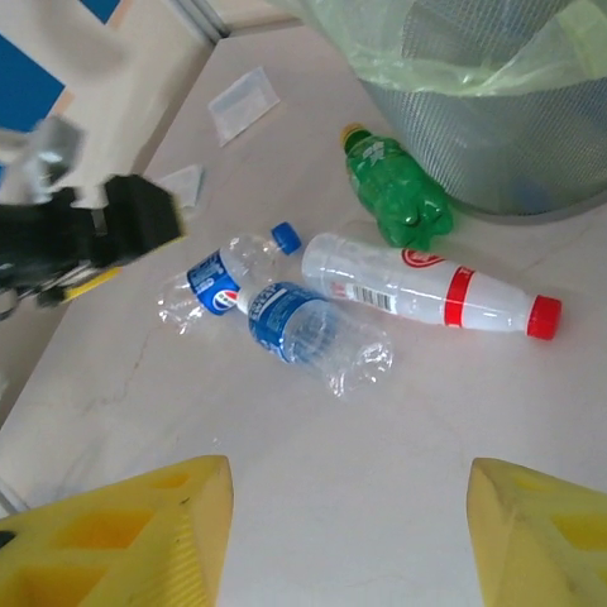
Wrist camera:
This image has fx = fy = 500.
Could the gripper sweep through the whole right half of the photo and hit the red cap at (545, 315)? yes
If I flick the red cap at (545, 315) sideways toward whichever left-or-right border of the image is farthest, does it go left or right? left
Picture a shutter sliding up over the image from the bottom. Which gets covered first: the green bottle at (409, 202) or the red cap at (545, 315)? the red cap
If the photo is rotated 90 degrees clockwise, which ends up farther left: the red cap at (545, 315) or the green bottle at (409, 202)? the red cap
